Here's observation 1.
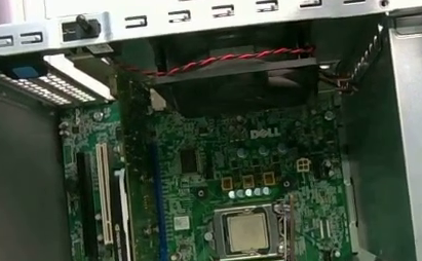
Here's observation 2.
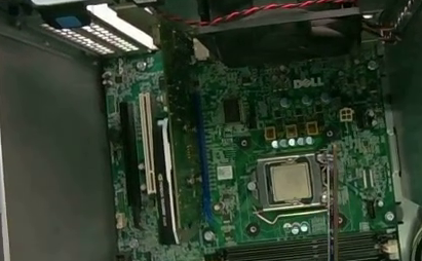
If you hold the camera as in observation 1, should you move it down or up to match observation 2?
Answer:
down
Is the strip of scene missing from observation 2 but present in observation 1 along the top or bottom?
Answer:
top
